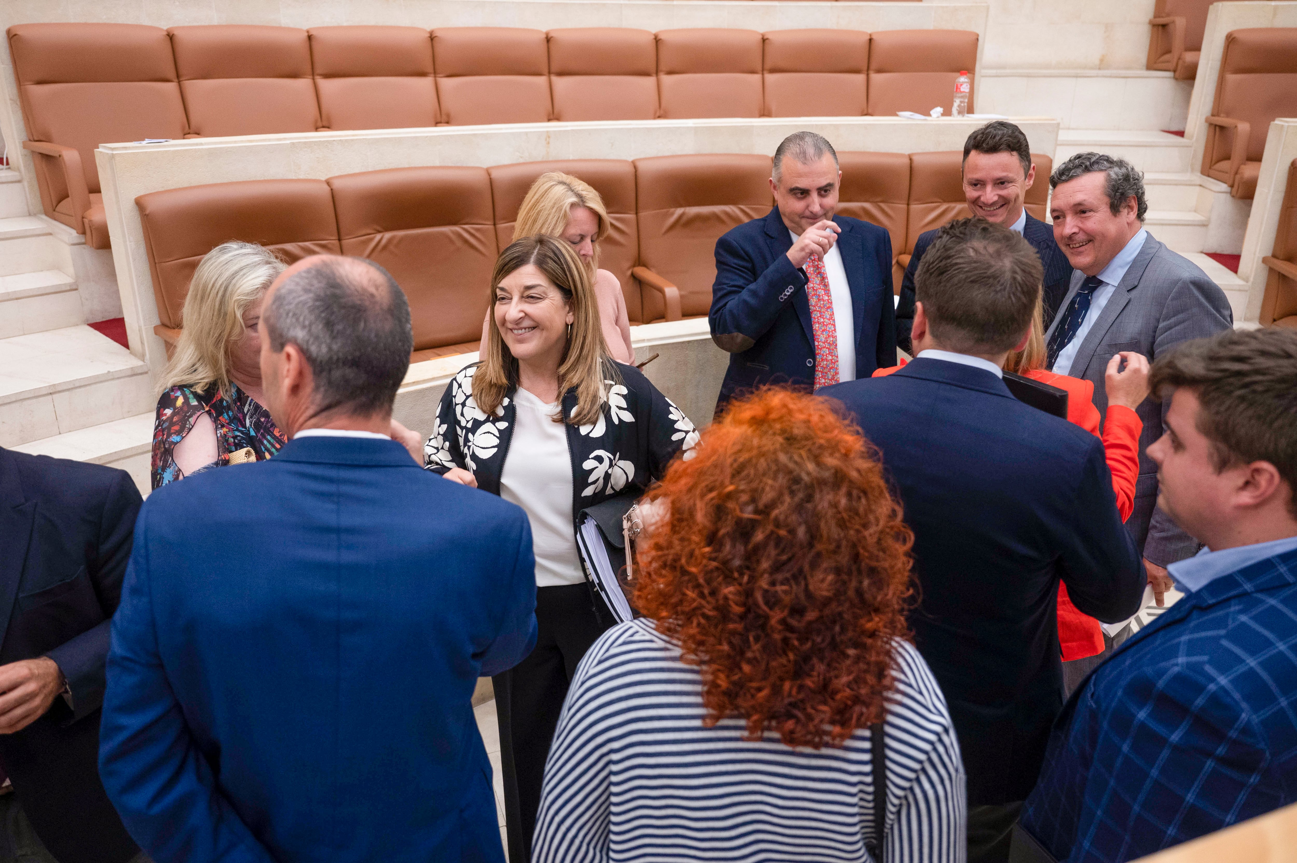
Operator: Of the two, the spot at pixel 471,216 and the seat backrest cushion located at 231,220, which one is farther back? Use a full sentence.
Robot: Comparing the spot at pixel 471,216 with the seat backrest cushion located at 231,220, the object at greater depth is the spot at pixel 471,216.
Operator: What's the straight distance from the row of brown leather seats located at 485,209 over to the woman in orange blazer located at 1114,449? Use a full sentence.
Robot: The straight-line distance between the row of brown leather seats located at 485,209 and the woman in orange blazer located at 1114,449 is 8.1 feet.
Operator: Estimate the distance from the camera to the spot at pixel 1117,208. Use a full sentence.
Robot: The distance from the camera to the spot at pixel 1117,208 is 7.2 feet.
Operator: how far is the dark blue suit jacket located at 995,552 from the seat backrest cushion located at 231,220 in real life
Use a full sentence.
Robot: As the crow flies, the seat backrest cushion located at 231,220 to the dark blue suit jacket located at 995,552 is 8.3 feet.
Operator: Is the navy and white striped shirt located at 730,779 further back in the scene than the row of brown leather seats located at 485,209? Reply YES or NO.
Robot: NO.
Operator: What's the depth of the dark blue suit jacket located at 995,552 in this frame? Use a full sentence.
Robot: The distance between the lens and the dark blue suit jacket located at 995,552 is 5.0 feet.
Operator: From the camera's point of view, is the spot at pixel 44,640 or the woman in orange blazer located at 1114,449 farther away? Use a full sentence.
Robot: Ranking the woman in orange blazer located at 1114,449 and the spot at pixel 44,640 by depth, the farther comes out as the woman in orange blazer located at 1114,449.
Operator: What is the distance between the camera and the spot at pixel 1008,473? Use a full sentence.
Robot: From the viewpoint of this photo, the spot at pixel 1008,473 is 5.0 feet away.
